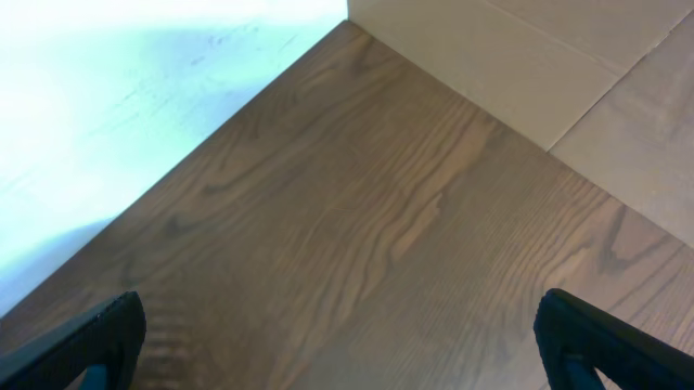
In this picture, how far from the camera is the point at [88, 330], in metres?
About 0.072 metres
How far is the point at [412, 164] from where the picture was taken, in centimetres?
About 52.8 centimetres
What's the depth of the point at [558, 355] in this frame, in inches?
About 3.5 inches
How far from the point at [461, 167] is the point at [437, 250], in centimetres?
About 13.2 centimetres
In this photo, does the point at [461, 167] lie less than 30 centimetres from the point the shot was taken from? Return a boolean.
False
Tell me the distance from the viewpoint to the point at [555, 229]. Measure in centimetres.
About 47.9 centimetres
